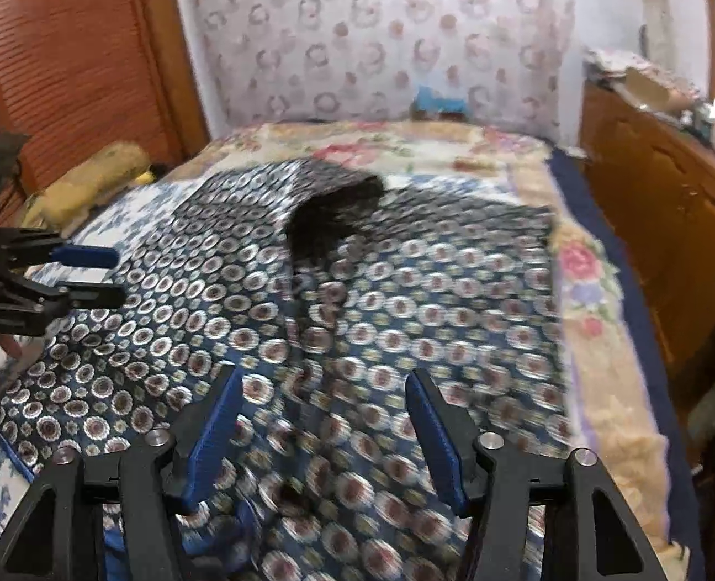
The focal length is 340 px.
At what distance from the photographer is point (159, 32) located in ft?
2.980

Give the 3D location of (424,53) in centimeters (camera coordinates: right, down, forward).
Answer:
(41.4, -133.1, 155.5)

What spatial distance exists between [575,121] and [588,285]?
1.652m

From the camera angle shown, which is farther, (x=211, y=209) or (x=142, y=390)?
(x=211, y=209)

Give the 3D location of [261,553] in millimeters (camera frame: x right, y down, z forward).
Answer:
(-37, 114, 109)

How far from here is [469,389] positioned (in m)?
0.170

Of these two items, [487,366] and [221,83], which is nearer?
[487,366]

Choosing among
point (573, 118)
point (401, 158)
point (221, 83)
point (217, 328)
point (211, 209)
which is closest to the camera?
point (217, 328)

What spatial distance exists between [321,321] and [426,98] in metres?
1.910

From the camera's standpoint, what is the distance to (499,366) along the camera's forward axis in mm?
174

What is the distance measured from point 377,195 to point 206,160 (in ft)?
3.429

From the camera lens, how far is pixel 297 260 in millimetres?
253

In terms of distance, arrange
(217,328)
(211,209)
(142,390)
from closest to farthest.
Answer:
(142,390), (217,328), (211,209)

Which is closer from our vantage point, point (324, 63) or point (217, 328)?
point (217, 328)

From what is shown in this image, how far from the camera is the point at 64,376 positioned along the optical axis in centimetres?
17.0

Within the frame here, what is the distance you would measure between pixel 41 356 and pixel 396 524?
11.26 inches

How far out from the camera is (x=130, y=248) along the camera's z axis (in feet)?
0.994

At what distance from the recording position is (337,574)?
4.08 inches

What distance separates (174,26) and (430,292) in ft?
7.499

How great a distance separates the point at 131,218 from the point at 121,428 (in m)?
0.303

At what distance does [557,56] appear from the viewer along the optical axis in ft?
4.339

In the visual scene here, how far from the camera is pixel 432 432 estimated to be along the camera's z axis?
8.8 cm

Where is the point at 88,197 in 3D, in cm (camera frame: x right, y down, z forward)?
(-37.6, -13.1, 35.3)
